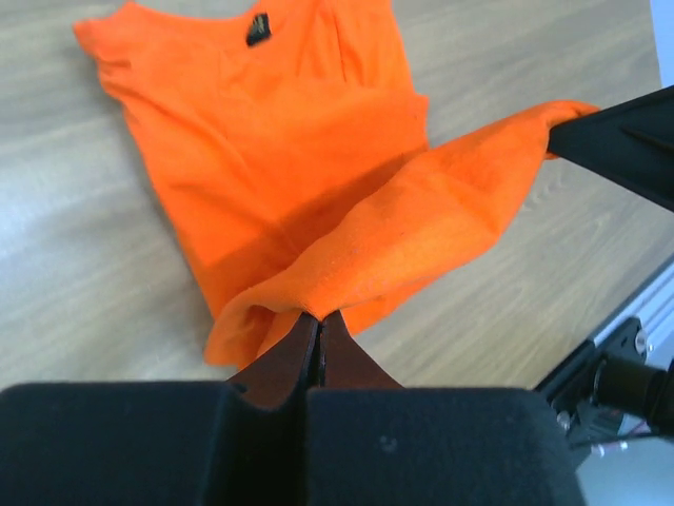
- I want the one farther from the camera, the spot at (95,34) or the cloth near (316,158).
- The cloth near (316,158)
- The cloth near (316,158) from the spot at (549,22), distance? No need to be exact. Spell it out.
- Three hundred eleven millimetres
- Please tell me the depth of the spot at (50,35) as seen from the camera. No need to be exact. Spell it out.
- Two hundred eighteen millimetres
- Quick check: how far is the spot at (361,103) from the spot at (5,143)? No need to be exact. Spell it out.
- Two hundred eighteen millimetres
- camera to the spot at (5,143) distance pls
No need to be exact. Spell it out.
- Two hundred twelve millimetres
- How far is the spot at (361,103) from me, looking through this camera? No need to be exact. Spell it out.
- Three hundred five millimetres
